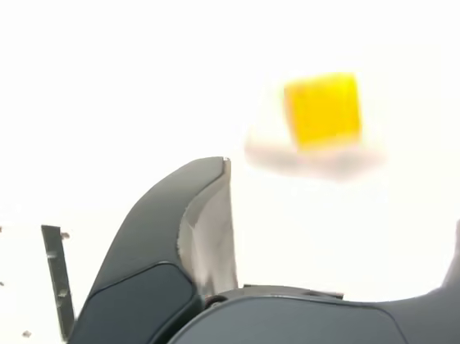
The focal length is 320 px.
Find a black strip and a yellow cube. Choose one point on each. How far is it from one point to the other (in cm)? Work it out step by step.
Black strip: pixel (52, 234), depth ≈ 29.6 cm
Yellow cube: pixel (321, 104), depth ≈ 20.0 cm
Difference across the image ≈ 24.2 cm
Depth difference = 29.6 - 20.0 = 9.6 cm
Distance = sqrt(difference across the image^2 + depth difference^2) = sqrt(24.2^2 + 9.6^2) = 26.0 cm
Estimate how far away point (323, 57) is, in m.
0.222
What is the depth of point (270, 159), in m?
0.255
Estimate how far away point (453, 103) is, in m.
0.230
